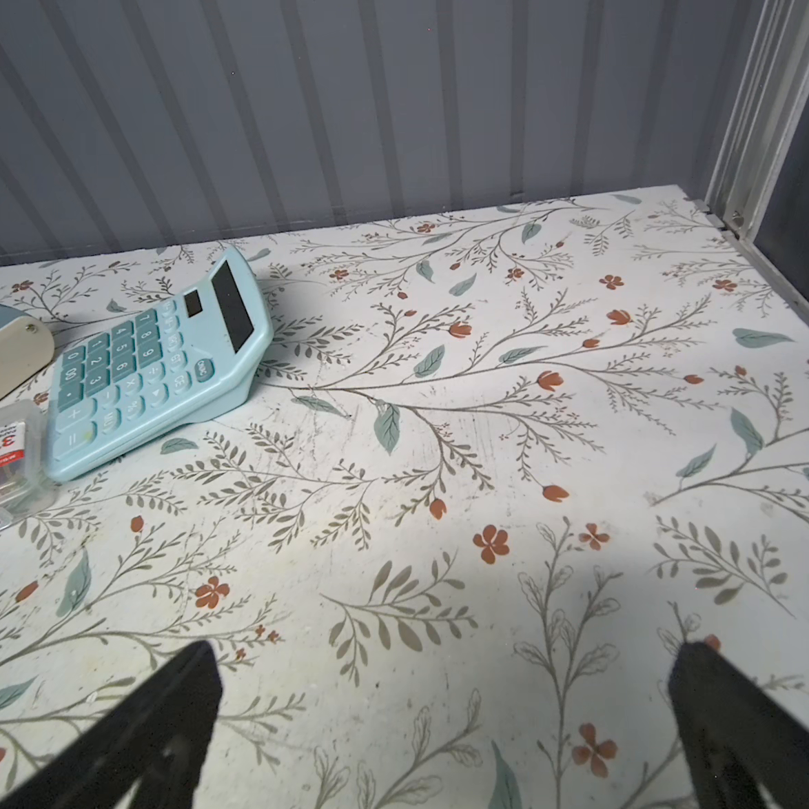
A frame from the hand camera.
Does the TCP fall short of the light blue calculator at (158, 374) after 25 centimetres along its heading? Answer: no
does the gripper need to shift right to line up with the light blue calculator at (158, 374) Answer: no
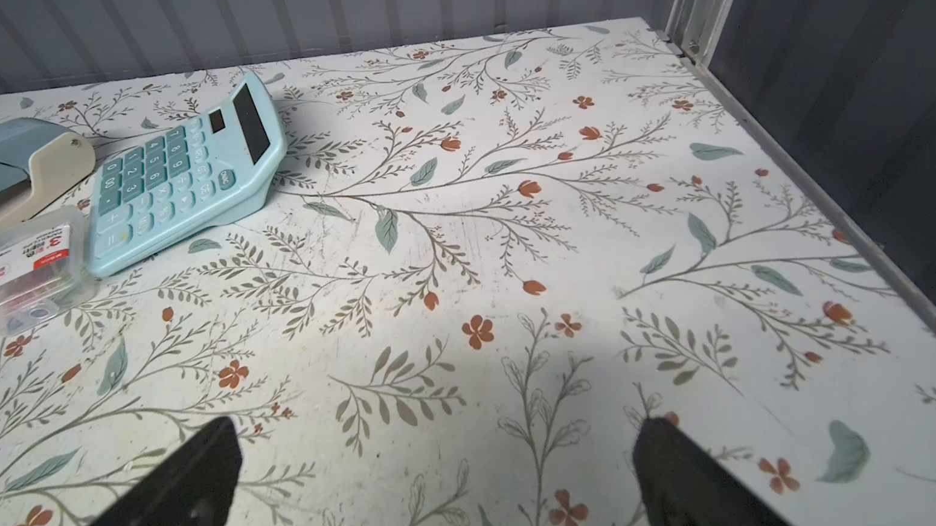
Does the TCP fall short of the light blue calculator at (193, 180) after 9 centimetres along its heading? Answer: yes
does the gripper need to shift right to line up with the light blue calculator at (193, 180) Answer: no
